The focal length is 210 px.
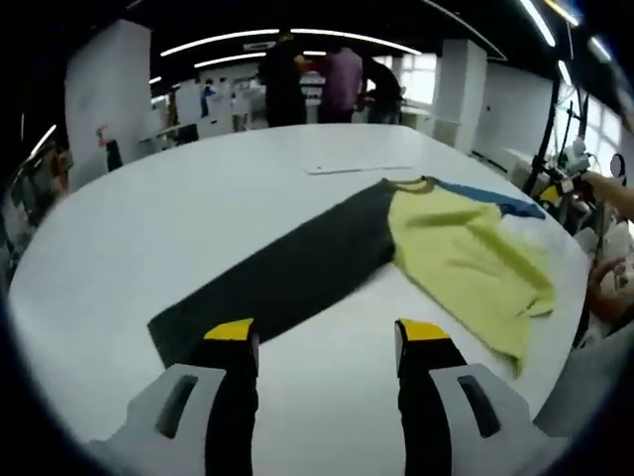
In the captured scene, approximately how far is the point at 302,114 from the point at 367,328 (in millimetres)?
1911

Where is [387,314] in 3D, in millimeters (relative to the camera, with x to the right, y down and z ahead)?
(63, 83, 196)

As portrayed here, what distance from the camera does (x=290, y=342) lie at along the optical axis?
6.73 inches

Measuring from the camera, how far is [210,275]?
22.2cm

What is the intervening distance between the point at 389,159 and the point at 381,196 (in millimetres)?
256

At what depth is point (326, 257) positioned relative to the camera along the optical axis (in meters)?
0.253

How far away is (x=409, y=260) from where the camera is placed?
0.817ft

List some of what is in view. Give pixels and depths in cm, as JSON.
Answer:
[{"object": "dark sleeve", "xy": [282, 278], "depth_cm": 22.5}, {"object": "thin pale strip", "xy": [359, 169], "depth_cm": 48.1}, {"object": "white table", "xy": [148, 218], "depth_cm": 31.0}]

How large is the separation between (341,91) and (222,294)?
1990 mm

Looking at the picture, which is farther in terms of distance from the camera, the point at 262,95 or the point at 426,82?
the point at 426,82

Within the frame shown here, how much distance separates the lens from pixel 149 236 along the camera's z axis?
0.885 feet

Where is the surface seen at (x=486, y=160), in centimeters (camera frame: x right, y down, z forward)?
(367.4, -166.5, 355.1)

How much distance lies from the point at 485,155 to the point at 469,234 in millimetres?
5069

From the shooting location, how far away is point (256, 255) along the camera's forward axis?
251mm

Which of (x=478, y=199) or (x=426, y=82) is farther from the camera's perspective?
(x=426, y=82)

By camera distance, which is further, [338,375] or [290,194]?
[290,194]

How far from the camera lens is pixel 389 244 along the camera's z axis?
255 mm

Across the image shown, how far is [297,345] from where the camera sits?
0.169 metres
